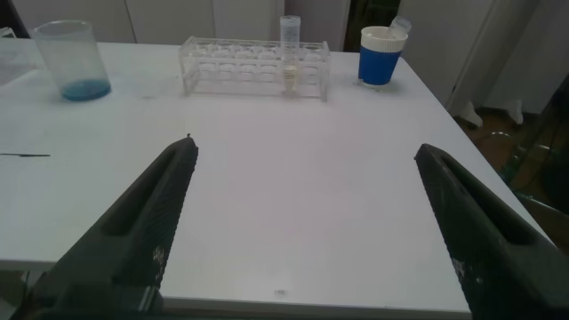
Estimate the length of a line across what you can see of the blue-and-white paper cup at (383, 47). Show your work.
Actual size ≈ 9.9 cm
Edges: (381, 84), (385, 27)
Apparent size = √((385 − 381)² + (84 − 27)²) = 57 px
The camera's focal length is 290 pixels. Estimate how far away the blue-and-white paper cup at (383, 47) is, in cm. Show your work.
Distance = focal length × actual size ÷ apparent size = 290 × 9.9 ÷ 57 = 50.4 cm
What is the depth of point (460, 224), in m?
0.09
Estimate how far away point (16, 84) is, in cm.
49.5
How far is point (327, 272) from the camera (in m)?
0.25
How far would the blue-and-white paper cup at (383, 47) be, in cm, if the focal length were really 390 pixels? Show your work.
Distance = focal length × actual size ÷ apparent size = 390 × 9.9 ÷ 57 = 67.7 cm
